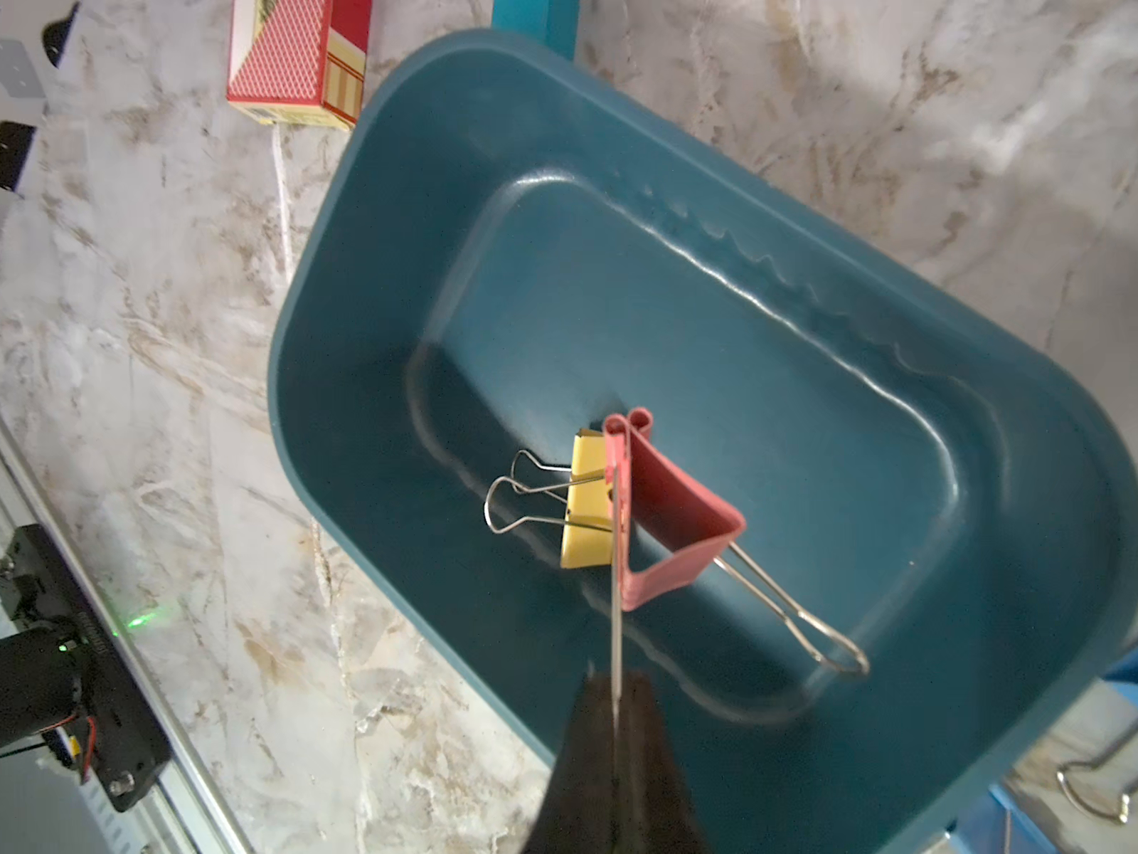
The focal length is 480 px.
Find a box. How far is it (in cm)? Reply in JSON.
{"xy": [298, 43], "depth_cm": 22.3}
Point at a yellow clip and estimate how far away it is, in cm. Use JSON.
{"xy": [587, 546], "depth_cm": 19.2}
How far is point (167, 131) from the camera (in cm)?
28.6
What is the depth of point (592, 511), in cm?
19.1
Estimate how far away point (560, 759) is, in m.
0.071
